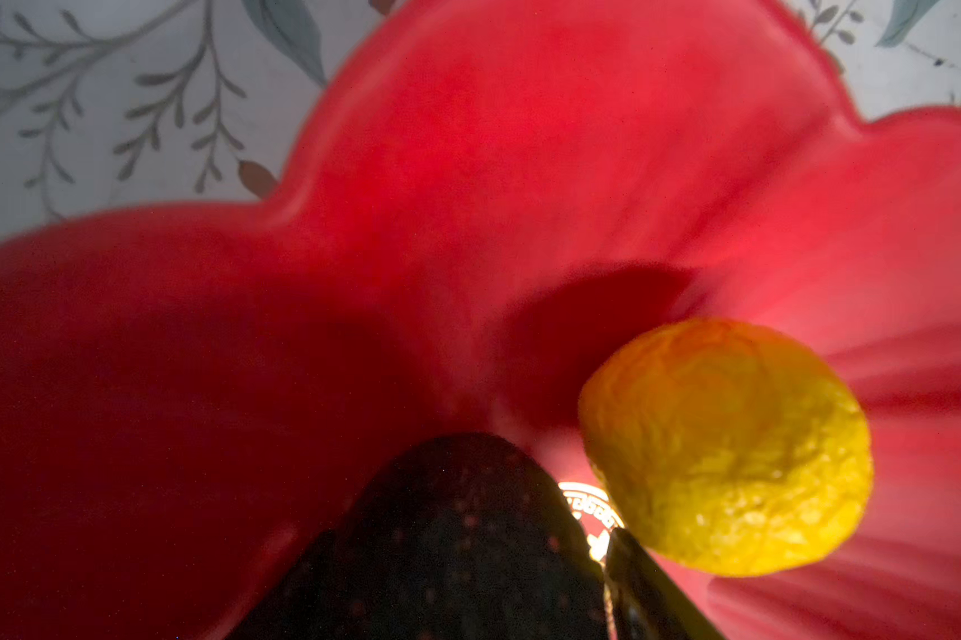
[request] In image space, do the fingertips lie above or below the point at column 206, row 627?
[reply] The fingertips appear above the point at column 206, row 627 in the shot.
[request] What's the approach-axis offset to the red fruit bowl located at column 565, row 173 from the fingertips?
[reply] About 0.9 cm along the axis.
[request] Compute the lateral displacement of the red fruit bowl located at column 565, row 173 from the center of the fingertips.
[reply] About 1.7 cm to the right, I think.
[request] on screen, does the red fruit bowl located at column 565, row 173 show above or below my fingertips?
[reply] The red fruit bowl located at column 565, row 173 appears above the fingertips in the picture.
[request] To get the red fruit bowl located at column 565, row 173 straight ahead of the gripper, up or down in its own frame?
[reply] It's up.
